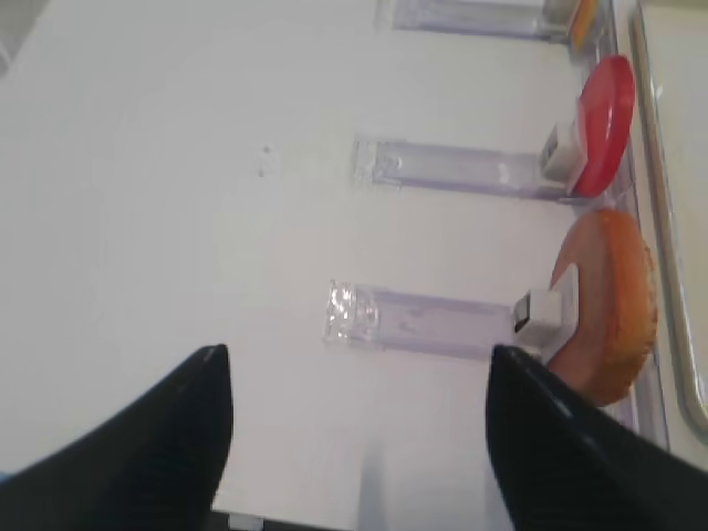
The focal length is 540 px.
Q: Work out how far the tomato slice at <607, 126> is from the camera's viewpoint. Tell me briefly.
A: Around 30.4 cm.
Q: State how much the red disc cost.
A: The photo doesn't show what the red disc cost, so I can't tell.
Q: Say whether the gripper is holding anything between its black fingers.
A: No, it's empty.
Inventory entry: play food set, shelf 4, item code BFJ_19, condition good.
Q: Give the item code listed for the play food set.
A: The item code listed for the play food set is BFJ_19.
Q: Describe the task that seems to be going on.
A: The gripper seems to be reaching to pick up one of the toy-food-like pieces attached to clear handles.
